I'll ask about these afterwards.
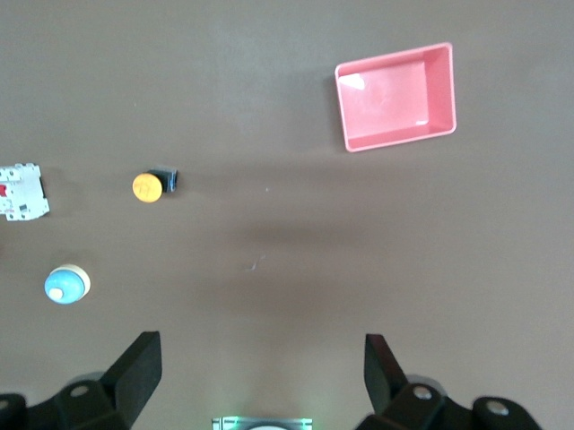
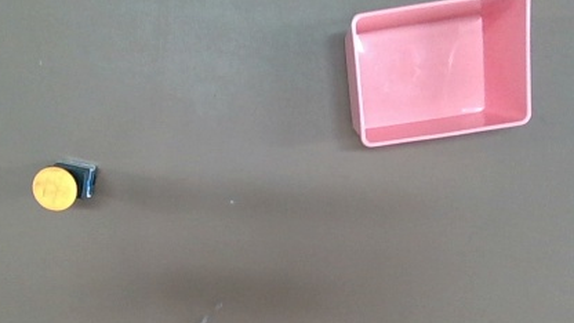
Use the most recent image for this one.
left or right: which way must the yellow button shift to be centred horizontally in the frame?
Right.
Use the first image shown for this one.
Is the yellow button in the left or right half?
Left.
